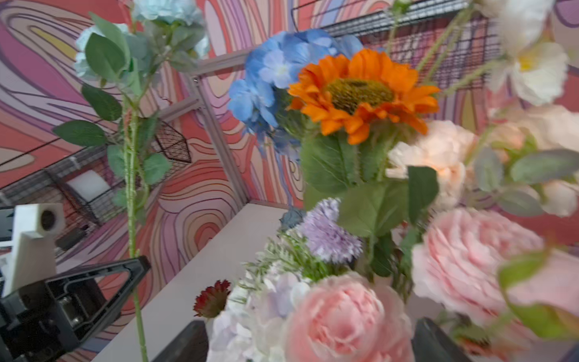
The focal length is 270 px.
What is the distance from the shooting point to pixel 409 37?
48.3 centimetres

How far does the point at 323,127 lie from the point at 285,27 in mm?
549

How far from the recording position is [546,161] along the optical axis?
157 millimetres

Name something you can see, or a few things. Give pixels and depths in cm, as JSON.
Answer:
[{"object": "pink peony", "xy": [340, 340], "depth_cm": 14.3}]

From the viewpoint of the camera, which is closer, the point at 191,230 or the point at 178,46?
the point at 178,46

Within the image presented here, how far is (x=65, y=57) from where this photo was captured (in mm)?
642

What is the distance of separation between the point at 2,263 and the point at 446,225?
0.37m

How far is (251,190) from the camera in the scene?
1023mm

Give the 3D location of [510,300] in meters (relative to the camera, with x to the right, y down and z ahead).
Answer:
(0.085, 0.043, 0.096)

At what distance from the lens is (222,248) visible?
0.84m

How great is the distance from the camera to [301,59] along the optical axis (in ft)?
0.75

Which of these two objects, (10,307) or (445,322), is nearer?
(445,322)

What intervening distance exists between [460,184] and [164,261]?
864mm

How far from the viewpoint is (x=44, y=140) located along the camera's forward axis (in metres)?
0.62

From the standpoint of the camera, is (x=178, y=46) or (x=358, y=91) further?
(x=178, y=46)

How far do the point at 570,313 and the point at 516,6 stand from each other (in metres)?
0.15

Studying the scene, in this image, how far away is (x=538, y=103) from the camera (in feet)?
0.51

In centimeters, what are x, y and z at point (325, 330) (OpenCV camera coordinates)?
(2.0, 7.8, 14.8)
